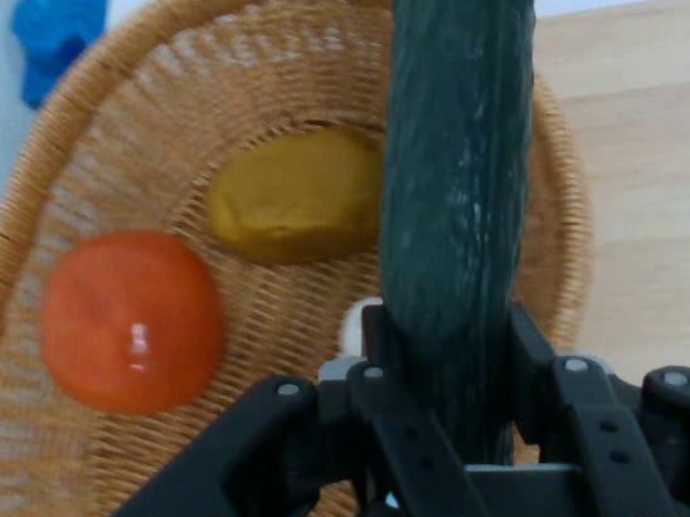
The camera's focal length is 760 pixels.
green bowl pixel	No green bowl in this image
brownish-yellow potato (x, y)	<296, 195>
the orange-red tomato range from camera	12.9 in
distance from camera to the cucumber	6.8 in
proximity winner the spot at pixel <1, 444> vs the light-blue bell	Not visible
the spot at pixel <661, 5> camera depth	14.6 in
